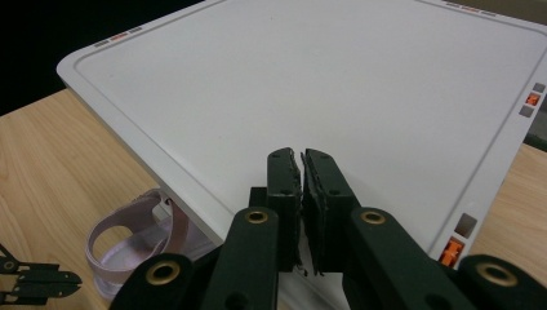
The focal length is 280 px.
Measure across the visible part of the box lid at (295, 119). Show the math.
Physical size ≈ 21.2 cm
Opposite edges: (89, 105), (524, 135)
Size in pixels = √((524 − 89)² + (135 − 105)²) = 436 px
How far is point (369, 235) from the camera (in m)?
0.061
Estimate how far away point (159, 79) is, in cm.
16.7
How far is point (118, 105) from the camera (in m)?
0.151
